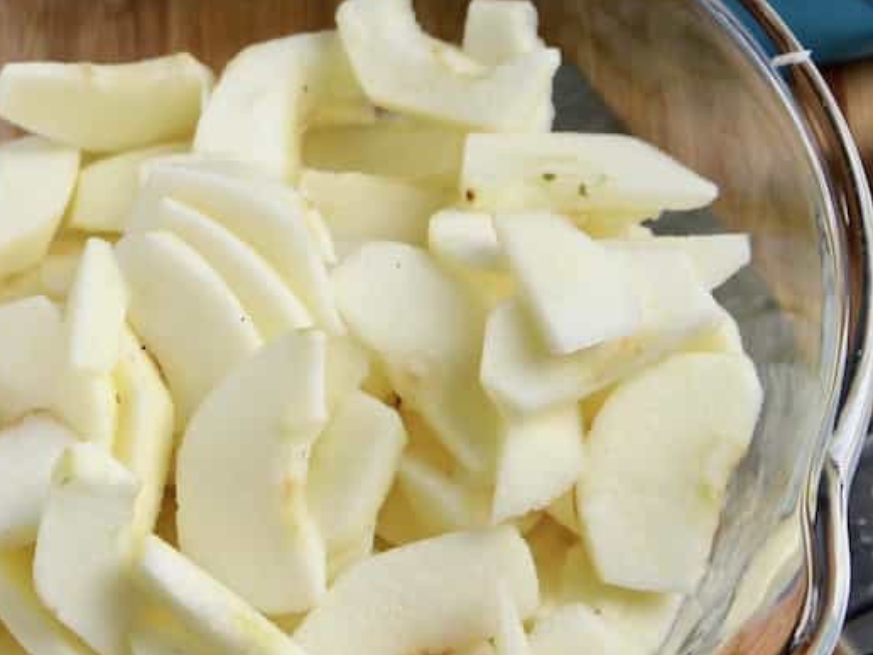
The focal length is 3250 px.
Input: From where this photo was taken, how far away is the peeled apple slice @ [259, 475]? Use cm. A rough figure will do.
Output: 67 cm
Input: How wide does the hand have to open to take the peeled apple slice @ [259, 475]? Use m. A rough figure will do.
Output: 0.03 m
